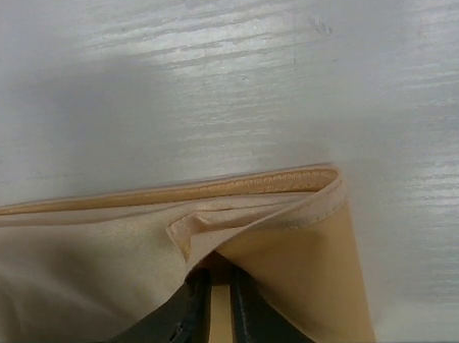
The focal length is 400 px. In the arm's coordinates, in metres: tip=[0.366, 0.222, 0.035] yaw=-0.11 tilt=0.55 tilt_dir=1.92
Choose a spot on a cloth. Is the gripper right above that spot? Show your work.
Cloth: at (65, 271)
Spot straight below the gripper: (220, 275)
Gap right in the image ≈ -0.068 m
Gap up in the image ≈ -0.007 m
Image right, in the arm's axes = (cos(yaw), sin(yaw)) = (cos(-0.11), sin(-0.11)) = (0.994, -0.110)
Image up, in the arm's axes = (-sin(yaw), cos(yaw)) = (0.110, 0.994)
Move = gap right × image right + gap up × image up = -0.068 × (0.994, -0.110) + (-0.007) × (0.110, 0.994) = (-0.068, 0.001) m
Target = tip + move = (0.366, 0.222) + (-0.068, 0.001) = (0.298, 0.223) m
Length of the move = √((-0.068)² + 0.001²) = 0.068 m
Lined up (within 0.02 m)? 0.068 ≥ 0.02, so no
